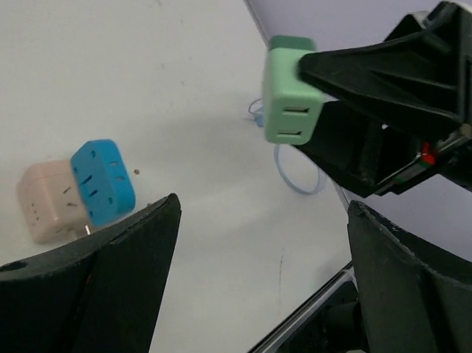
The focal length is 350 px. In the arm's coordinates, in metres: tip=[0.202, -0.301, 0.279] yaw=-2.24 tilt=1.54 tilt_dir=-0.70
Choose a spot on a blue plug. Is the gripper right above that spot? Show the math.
Blue plug: pixel (101, 172)
Where the gripper would land: (56, 315)
Error right in the picture ≈ -0.032 m, after correcting for the viewing angle (in raw pixels, the point is right of the landing spot)
Error up in the picture ≈ 0.082 m
Picture right, in the arm's axes = (cos(yaw), sin(yaw)) = (cos(-2.24), sin(-2.24)) = (-0.620, -0.784)
Picture up, in the arm's axes = (-sin(yaw), cos(yaw)) = (0.784, -0.620)
Move = error right × picture right + error up × picture up = -0.032 × (-0.620, -0.784) + 0.082 × (0.784, -0.620) = (0.084, -0.026) m
New position = tip + move = (0.202, -0.301) + (0.084, -0.026) = (0.286, -0.327) m
Length of the move = √(0.084² + (-0.026)²) = 0.088 m
Lined up (within 0.02 m)? 0.088 ≥ 0.02, so no
